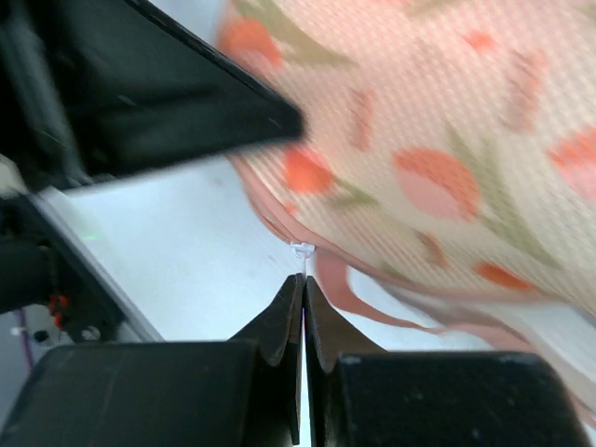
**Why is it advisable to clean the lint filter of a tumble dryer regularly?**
Regular cleaning keeps air flowing properly and reduces the risk of fire.

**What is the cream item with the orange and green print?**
A fabric item, apparently a bag

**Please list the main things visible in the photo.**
Patterned fabric item, black grippers, white surface

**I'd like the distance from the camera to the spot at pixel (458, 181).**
11.5 centimeters.

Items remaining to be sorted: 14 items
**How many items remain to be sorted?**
There are 14 items remaining to be sorted.

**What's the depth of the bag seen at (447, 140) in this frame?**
11.3 centimeters.

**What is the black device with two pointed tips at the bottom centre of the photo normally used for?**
Grasping and holding objects

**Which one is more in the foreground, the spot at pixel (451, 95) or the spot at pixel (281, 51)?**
The spot at pixel (451, 95).

